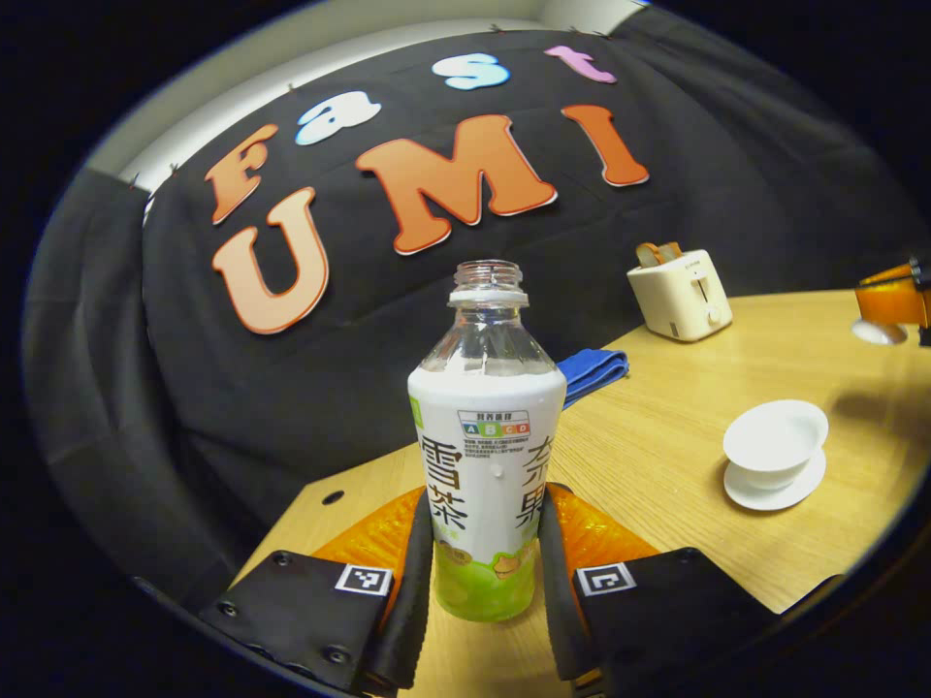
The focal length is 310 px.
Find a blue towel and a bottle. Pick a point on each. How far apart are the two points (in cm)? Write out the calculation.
Blue towel: at (593, 366), depth ≈ 52.6 cm
Bottle: at (485, 381), depth ≈ 9.4 cm
Gap in the image plane ≈ 19.5 cm
Depth gap = 52.6 − 9.4 = 43.2 cm
Straight-line distance = √(gap in the image plane² + depth gap²) = √(19.5² + 43.2²) = 47.4 cm
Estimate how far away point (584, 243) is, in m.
0.601
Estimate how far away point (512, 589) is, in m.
0.108
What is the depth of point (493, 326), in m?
0.108
